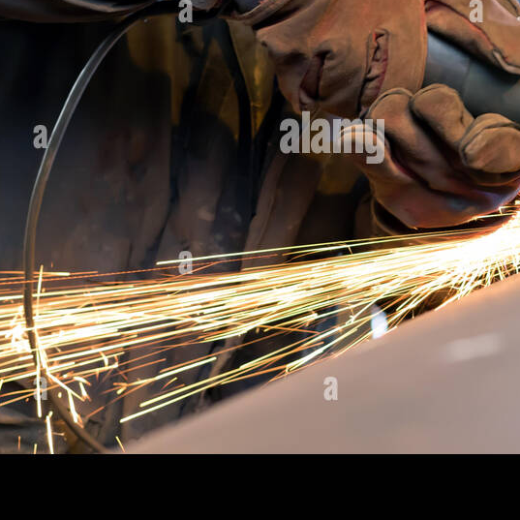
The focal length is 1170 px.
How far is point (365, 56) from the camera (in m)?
0.790
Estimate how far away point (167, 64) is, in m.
0.955
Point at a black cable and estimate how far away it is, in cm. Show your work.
Pixel: (41, 198)
Endpoints: (51, 407), (123, 17)
Size in pixels = sqrt((123 - 51)**2 + (407 - 17)**2) = 397 px
Physical size ~ 27.4 cm
Distance from the camera = focal length * physical size / size in pixels = 1170 * 27.4 / 397 = 80.8 cm
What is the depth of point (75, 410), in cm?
91.8
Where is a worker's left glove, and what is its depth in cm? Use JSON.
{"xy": [440, 157], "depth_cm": 82.6}
